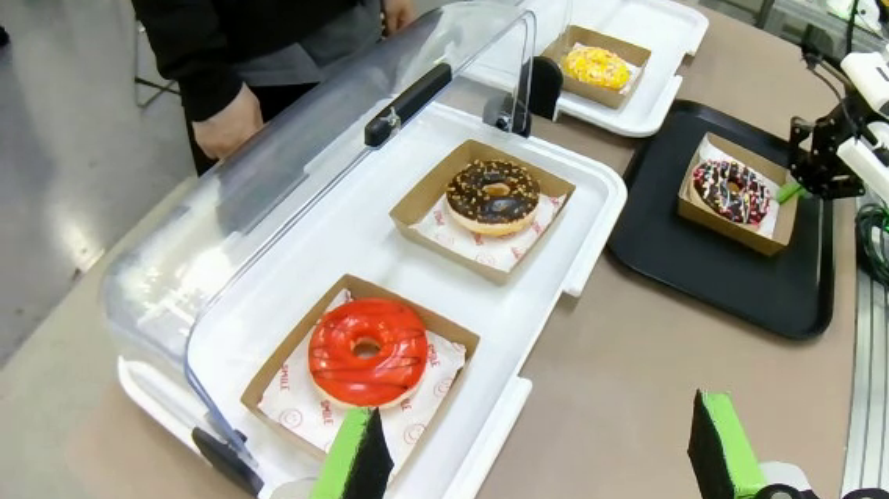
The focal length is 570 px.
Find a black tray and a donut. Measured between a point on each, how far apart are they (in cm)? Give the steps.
Black tray: at (780, 293), depth ≈ 55.0 cm
Donut: at (370, 341), depth ≈ 42.7 cm
Offset in the image plane ≈ 39.8 cm
Depth offset = 55.0 - 42.7 = 12.3 cm
Straight-line distance = √(offset in the image plane² + depth offset²) = √(39.8² + 12.3²) = 41.7 cm
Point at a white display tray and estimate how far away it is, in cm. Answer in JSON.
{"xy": [346, 235], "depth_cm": 53.2}
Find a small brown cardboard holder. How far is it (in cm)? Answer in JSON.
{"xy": [694, 208], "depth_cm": 58.8}
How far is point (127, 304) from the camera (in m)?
0.278
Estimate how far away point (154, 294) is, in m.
0.275
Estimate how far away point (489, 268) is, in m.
0.492
